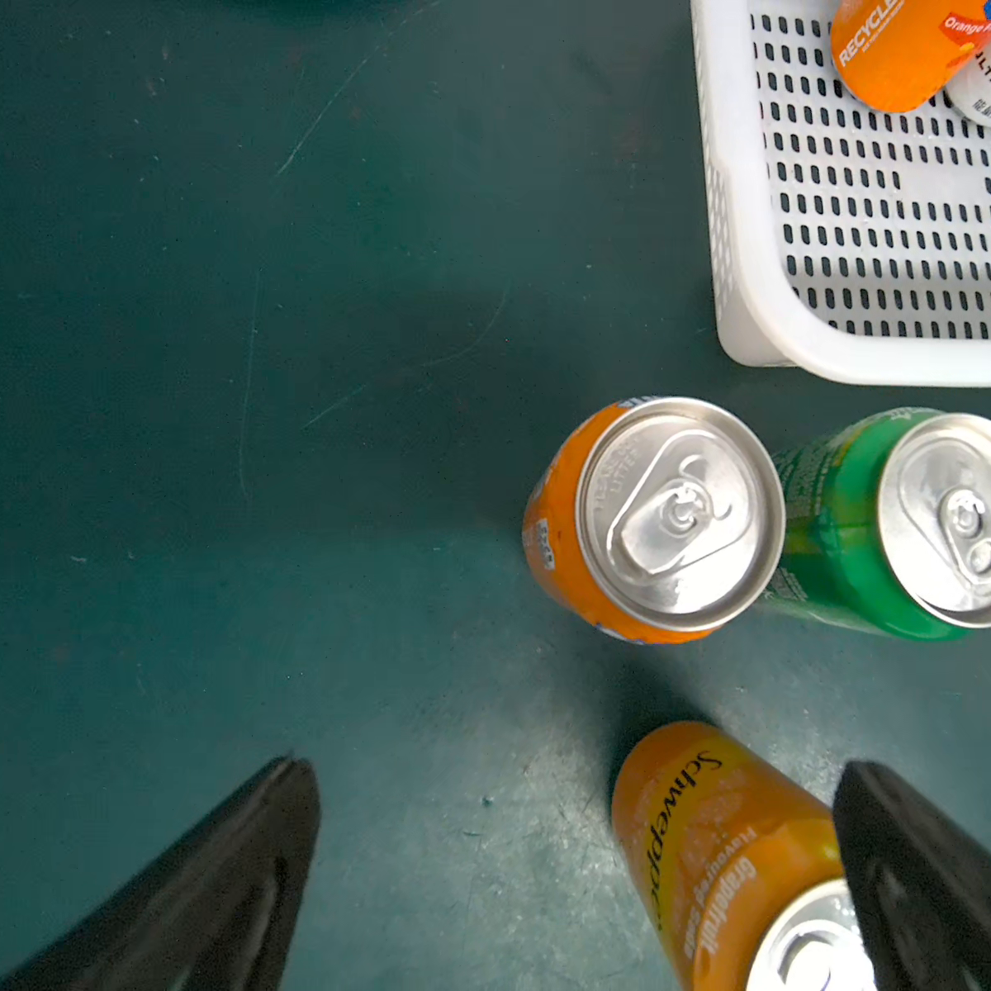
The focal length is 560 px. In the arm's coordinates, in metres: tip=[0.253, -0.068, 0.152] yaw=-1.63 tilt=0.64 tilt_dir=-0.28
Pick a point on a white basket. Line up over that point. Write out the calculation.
White basket: at (929, 249)
Where the gripper would land: (523, 663)
Error right in the picture ≈ 0.208 m
Error up in the picture ≈ 0.190 m
Picture right, in the arm's axes = (cos(yaw), sin(yaw)) = (cos(-1.63), sin(-1.63)) = (-0.059, -0.998)
Picture up, in the arm's axes = (-sin(yaw), cos(yaw)) = (0.998, -0.059)
Move = error right * picture right + error up * picture up = 0.208 * (-0.059, -0.998) + 0.190 * (0.998, -0.059) = (0.177, -0.219) m
Goal = tip + move = (0.253, -0.068) + (0.177, -0.219) = (0.430, -0.287) m
Length of the move = sqrt(0.177^2 + (-0.219)^2) = 0.282 m
Lined up to begin with (within 0.02 m)? 0.282 >= 0.02, so no
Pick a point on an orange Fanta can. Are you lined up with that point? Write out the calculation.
Orange Fanta can: at (902, 43)
Where the gripper would land: (523, 663)
Error right in the picture ≈ 0.170 m
Error up in the picture ≈ 0.262 m
Picture right, in the arm's axes = (cos(yaw), sin(yaw)) = (cos(-1.63), sin(-1.63)) = (-0.059, -0.998)
Picture up, in the arm's axes = (-sin(yaw), cos(yaw)) = (0.998, -0.059)
Move = error right * picture right + error up * picture up = 0.170 * (-0.059, -0.998) + 0.262 * (0.998, -0.059) = (0.251, -0.185) m
Goal = tip + move = (0.253, -0.068) + (0.251, -0.185) = (0.504, -0.253) m
Length of the move = sqrt(0.251^2 + (-0.185)^2) = 0.312 m
Lined up (within 0.02 m)? 0.312 >= 0.02, so no
